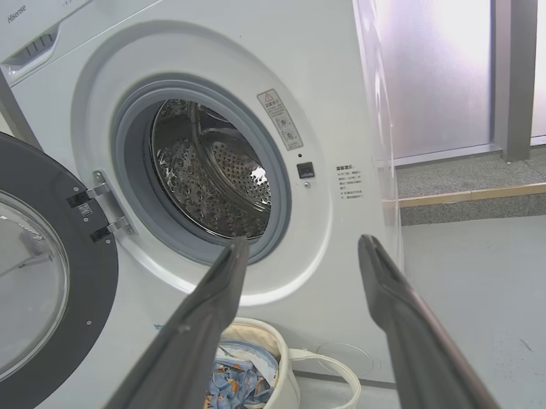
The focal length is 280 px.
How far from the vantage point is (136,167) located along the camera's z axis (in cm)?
53.5

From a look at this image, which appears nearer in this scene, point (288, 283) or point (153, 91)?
point (153, 91)

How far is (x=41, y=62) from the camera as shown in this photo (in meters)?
0.49

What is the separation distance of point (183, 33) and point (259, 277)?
0.40 m

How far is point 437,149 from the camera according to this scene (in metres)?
1.16

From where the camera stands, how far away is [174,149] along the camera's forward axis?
76.1cm

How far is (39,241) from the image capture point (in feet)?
1.50

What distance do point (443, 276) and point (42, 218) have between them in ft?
3.04

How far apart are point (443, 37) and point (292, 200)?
103.7cm

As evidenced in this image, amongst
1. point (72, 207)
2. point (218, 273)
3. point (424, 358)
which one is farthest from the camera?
point (72, 207)

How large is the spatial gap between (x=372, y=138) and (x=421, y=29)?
3.219ft

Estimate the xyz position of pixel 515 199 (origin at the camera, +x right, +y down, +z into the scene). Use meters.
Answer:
(0.817, -0.018, 0.851)

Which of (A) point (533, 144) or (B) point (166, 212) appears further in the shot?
(A) point (533, 144)

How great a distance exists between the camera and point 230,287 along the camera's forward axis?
85mm

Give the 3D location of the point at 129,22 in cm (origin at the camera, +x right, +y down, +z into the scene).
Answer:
(-18.6, -23.7, 37.1)

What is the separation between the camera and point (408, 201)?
982mm

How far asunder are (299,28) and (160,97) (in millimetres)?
226

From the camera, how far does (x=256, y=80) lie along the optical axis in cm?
35.4

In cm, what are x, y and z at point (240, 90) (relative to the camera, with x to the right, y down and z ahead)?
(-4.2, -15.0, 36.9)

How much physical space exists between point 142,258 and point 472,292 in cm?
80.9

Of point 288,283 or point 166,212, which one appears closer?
point 288,283

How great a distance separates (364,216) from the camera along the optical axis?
1.202ft

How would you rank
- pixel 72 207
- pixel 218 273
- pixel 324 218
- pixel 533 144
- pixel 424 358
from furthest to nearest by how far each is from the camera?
1. pixel 533 144
2. pixel 72 207
3. pixel 324 218
4. pixel 218 273
5. pixel 424 358
